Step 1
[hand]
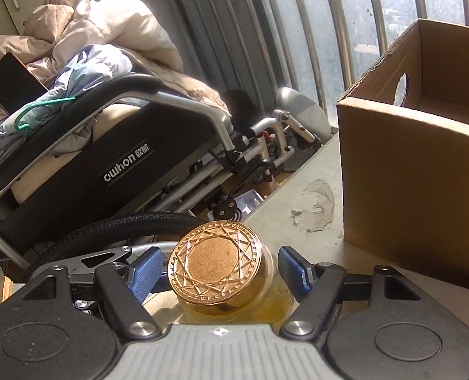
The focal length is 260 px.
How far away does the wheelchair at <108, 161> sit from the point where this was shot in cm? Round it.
37 centimeters, roughly.
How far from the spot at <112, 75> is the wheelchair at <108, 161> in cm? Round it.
Close to 13 centimeters.
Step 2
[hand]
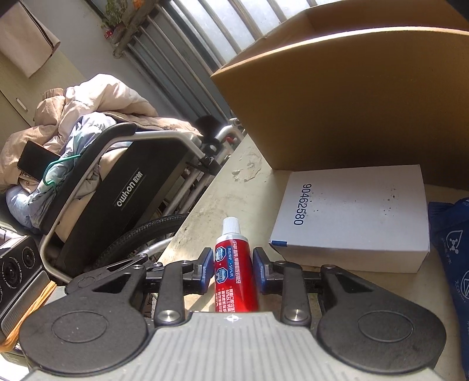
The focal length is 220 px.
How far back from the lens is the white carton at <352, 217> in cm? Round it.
Its depth is about 11 centimeters.
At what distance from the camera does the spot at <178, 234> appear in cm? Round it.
It's 25 centimeters away.
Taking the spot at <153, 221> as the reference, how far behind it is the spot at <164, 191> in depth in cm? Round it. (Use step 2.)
7 centimeters more distance.
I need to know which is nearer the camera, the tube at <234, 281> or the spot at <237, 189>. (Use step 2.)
The tube at <234, 281>, I think.
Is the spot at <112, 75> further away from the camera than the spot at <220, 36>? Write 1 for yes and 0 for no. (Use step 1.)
0
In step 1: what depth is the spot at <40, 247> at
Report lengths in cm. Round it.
That's 35 centimeters.
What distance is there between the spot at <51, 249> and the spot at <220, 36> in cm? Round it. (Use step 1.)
~105 centimeters
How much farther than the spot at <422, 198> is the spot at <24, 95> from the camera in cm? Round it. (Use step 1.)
My estimate is 18 centimeters.
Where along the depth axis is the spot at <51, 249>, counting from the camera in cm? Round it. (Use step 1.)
Approximately 32 centimeters.
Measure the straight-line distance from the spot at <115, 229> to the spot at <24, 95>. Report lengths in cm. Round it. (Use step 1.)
Somewhere around 26 centimeters.
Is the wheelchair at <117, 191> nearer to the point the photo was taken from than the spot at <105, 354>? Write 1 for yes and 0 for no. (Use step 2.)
0
